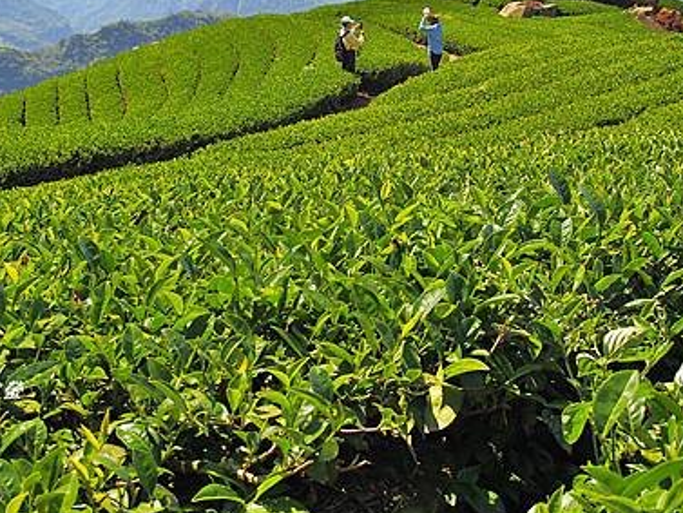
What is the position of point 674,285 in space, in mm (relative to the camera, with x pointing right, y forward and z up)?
(1337, 3624, -115)

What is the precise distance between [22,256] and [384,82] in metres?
21.7

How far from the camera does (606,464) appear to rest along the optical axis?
2.43m

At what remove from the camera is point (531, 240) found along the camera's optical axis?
3829 mm

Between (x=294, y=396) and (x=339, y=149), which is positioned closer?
(x=294, y=396)

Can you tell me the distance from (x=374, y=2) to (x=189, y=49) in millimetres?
10354

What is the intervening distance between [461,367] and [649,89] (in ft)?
52.9

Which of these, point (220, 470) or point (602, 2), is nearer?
point (220, 470)

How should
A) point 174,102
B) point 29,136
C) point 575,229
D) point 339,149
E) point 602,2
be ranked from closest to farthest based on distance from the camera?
1. point 575,229
2. point 339,149
3. point 29,136
4. point 174,102
5. point 602,2

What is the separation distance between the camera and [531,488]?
9.96 feet

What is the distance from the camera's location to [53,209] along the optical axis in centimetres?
615

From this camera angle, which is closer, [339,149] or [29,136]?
[339,149]

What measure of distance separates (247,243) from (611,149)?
14.9ft

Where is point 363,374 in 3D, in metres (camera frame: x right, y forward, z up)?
(0.07, 2.73, -0.35)

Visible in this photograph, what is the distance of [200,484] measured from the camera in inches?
105

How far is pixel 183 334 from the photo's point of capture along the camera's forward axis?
3.05 meters

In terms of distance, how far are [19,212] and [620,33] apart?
27610 millimetres

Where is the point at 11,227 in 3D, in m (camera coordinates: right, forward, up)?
(-1.96, 5.35, 0.17)

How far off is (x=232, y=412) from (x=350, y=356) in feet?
1.29

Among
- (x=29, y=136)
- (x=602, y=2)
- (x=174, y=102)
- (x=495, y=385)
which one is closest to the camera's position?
(x=495, y=385)

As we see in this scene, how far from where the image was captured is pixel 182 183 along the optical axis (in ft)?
22.6

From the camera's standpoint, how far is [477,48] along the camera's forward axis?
28.1 m

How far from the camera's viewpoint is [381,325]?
110 inches
